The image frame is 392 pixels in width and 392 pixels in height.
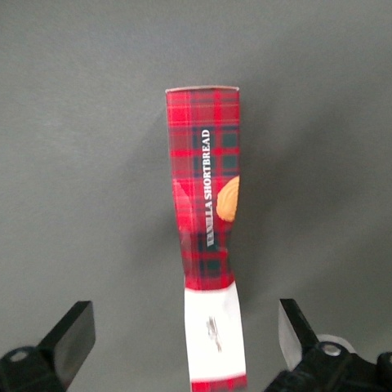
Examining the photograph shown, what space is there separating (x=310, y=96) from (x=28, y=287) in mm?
309

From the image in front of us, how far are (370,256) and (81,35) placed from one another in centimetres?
32.9

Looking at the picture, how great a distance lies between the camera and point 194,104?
6.98 inches

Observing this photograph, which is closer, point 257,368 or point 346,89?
point 346,89

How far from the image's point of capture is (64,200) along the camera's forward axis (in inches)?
11.07

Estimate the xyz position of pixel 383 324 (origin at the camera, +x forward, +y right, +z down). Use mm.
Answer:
(331, 203, 139)

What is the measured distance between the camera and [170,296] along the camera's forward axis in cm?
31.0

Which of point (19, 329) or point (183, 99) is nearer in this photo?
point (183, 99)

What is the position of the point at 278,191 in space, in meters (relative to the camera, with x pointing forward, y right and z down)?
(0.289, 0.076, -0.004)

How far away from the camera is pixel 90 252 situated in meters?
0.294

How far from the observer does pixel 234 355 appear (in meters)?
0.218

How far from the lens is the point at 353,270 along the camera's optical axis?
31.3cm

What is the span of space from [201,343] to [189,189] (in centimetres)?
10.7

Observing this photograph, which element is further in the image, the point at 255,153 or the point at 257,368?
the point at 257,368

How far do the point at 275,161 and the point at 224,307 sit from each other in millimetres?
138

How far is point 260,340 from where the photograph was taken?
327mm

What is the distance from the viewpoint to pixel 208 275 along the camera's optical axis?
202 mm
